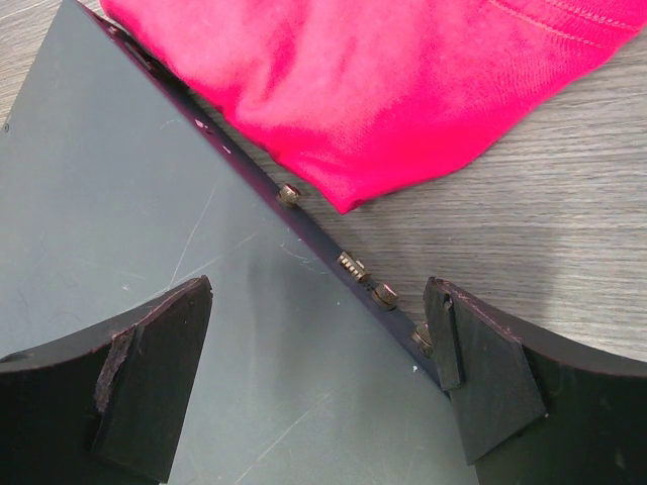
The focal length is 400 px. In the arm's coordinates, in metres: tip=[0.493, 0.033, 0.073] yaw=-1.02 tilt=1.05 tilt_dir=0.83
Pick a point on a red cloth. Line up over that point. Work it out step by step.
Red cloth: pixel (371, 96)
Where the gripper would land: (331, 289)
Offset right in the image ≈ 0.011 m
Offset up in the image ≈ 0.089 m
Image right, in the arm's axes = (cos(yaw), sin(yaw)) = (cos(-1.02), sin(-1.02)) = (0.523, -0.852)
Image up, in the arm's axes = (-sin(yaw), cos(yaw)) = (0.852, 0.523)
Move = offset right × image right + offset up × image up = 0.011 × (0.523, -0.852) + 0.089 × (0.852, 0.523) = (0.082, 0.037) m
Goal = tip + move = (0.493, 0.033) + (0.082, 0.037) = (0.575, 0.070) m
Distance to move = √(0.082² + 0.037²) = 0.090 m
Lined up already (within 0.02 m)? 0.090 ≥ 0.02, so no
